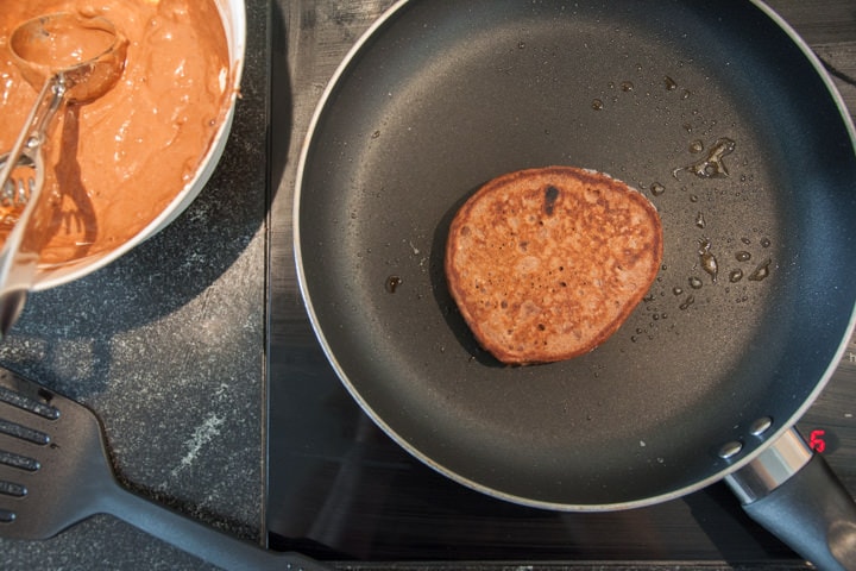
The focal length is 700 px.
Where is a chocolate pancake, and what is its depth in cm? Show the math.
Pixel: (551, 262)
Opposite edges: (458, 305), (655, 214)
Size in the image = sqrt((655 - 458)^2 + (305 - 214)^2) = 217 px
Physical size: about 10.2 cm
Depth = focal length * physical size / size in the image = 700 * 10.2 / 217 = 32.9 cm
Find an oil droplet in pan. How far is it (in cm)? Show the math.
Pixel: (711, 161)
Opposite edges: (675, 177), (735, 145)
Size in the image = sqrt((735 - 675)^2 + (177 - 145)^2) = 68 px
Physical size: about 3.3 cm
Depth = focal length * physical size / size in the image = 700 * 3.3 / 68 = 34.0 cm
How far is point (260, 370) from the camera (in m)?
0.334
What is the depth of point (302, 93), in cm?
34.0
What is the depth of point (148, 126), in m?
0.298
